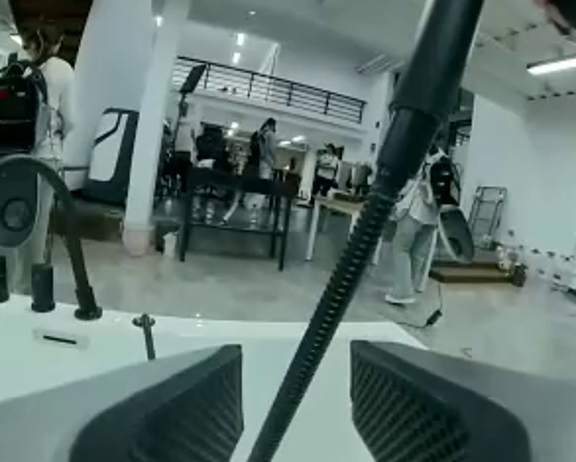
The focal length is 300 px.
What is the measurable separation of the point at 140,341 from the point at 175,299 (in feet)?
4.82

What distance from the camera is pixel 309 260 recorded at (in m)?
3.35

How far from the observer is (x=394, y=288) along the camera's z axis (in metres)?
2.55

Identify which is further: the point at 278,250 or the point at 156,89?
the point at 278,250

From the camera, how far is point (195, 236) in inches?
121.49

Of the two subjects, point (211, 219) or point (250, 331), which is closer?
point (250, 331)

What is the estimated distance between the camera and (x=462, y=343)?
1.91 meters

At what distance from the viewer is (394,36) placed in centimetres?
294.8

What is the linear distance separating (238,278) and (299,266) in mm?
799

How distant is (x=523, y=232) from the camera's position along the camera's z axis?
4.00 metres

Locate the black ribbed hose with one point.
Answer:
(333, 295)

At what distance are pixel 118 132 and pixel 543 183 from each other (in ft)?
19.25

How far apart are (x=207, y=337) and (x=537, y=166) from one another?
5377 mm

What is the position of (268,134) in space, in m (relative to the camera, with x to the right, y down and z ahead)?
(-0.308, -1.498, 4.451)

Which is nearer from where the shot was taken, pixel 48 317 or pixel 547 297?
pixel 48 317

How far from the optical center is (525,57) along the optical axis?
2.61 m

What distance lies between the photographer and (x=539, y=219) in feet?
12.35

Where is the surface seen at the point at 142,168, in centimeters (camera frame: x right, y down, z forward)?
(-135.7, -57.0, 256.6)
